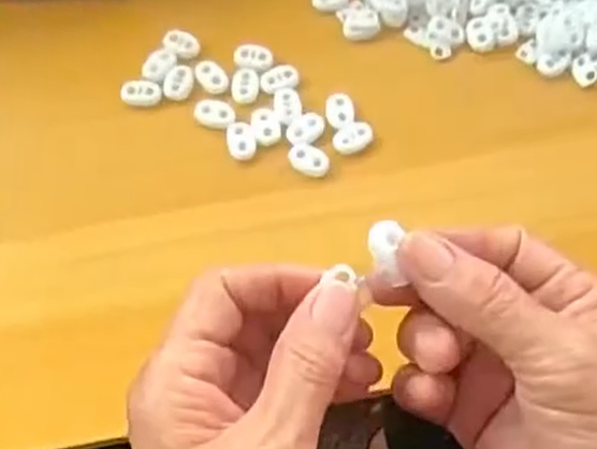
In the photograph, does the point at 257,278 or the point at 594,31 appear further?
the point at 594,31

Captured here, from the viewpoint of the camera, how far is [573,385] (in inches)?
8.98

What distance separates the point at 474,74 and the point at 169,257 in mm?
204

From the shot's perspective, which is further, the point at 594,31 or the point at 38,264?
the point at 594,31

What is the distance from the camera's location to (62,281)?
1.246ft

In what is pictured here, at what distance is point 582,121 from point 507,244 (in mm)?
194

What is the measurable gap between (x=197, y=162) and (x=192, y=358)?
0.191 m

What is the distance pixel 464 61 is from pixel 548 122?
0.195ft

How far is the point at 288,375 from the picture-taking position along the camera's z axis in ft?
0.762

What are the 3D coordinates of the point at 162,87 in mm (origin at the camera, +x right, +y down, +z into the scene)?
(-76, -77, 432)

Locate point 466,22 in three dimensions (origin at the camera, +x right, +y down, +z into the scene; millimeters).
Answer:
(99, -119, 451)

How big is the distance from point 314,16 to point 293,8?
14 millimetres

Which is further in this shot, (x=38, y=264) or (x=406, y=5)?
(x=406, y=5)

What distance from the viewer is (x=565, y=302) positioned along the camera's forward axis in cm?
26.6

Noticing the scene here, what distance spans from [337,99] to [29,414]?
22.7 cm

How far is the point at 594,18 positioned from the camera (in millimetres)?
439

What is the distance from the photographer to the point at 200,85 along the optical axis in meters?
0.434

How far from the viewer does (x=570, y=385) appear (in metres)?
0.228

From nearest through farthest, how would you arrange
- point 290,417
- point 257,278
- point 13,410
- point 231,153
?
point 290,417 → point 257,278 → point 13,410 → point 231,153

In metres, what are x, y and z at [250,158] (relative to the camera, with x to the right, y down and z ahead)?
(-0.026, -0.036, 0.415)

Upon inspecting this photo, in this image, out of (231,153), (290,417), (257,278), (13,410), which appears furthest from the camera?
(231,153)

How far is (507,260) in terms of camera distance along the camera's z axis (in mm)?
274

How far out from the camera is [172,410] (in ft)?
0.756
